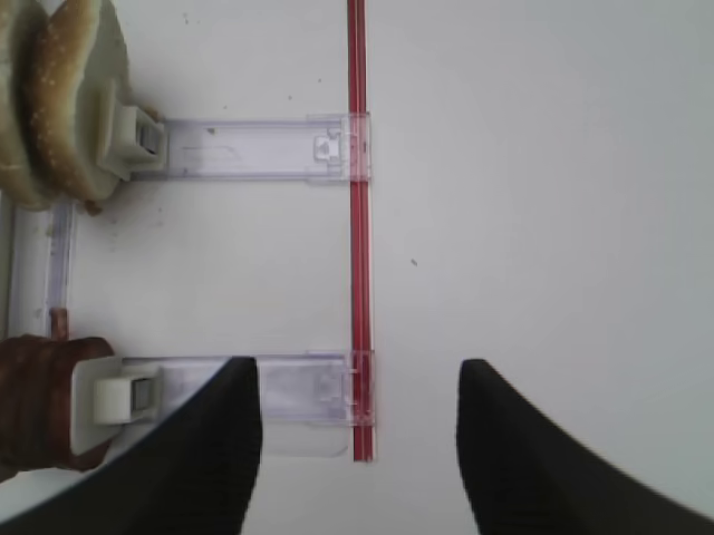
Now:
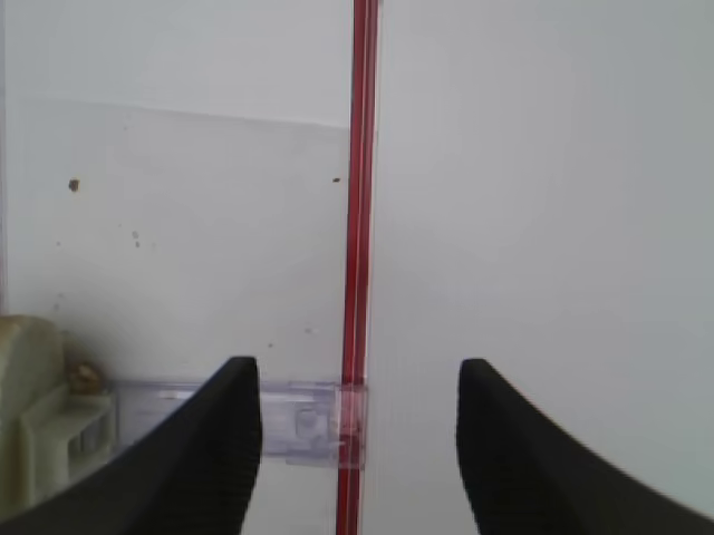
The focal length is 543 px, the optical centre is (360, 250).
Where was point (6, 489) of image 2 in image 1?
[91, 98]
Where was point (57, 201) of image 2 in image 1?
out of view
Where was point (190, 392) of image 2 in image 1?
[226, 133]
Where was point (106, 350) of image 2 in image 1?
[159, 101]
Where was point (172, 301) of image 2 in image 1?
[212, 61]
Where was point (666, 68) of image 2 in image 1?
out of view
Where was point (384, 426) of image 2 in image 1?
[385, 155]
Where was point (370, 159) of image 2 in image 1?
out of view
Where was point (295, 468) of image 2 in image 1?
[313, 193]
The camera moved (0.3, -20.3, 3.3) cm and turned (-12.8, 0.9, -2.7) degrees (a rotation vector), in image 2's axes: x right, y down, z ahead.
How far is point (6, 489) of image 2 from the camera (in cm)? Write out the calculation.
Same point in image 1: (91, 98)
Lens distortion: small
Without the rotation = (91, 98) rotated by (12.8, -0.9, 2.7) degrees = (64, -61)
Parallax in y = -61 - 489 = -550 px
Pixels from centre = -61 - 250 = -311 px
Depth = (focal length × move down - pixels from centre × move ahead) / parallax = (543 × (-20.3) - (-311) × 3.3) / (-550) = (-11022.9 - (-1026.3)) / (-550) = -9996.6 / (-550) = 18.2 cm
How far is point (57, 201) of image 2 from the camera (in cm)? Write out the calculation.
Same point in image 1: out of view, so can't triangulate
Depth ≈ 24.3 cm
